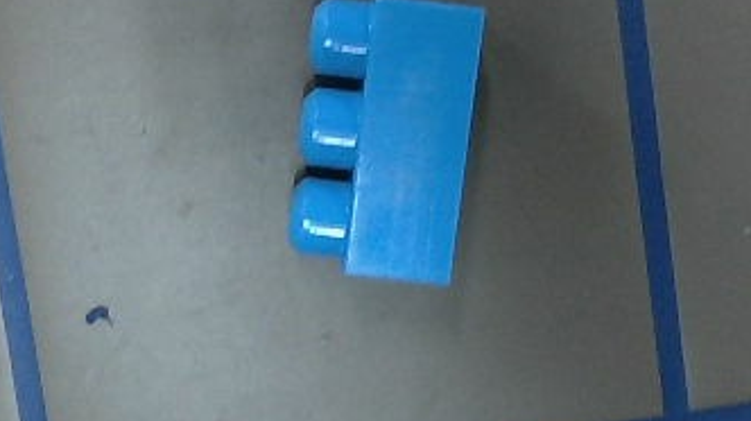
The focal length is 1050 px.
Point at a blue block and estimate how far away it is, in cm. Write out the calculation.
Pixel: (394, 134)
Edges: (302, 127), (466, 147)
Apparent size = sqrt((466 - 302)^2 + (147 - 127)^2) = 165 px
Actual size: about 5.6 cm
Distance = focal length * actual size / apparent size = 1050 * 5.6 / 165 = 35.6 cm
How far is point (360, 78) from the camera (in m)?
0.365
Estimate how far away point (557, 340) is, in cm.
39.8
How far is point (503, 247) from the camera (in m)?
0.395
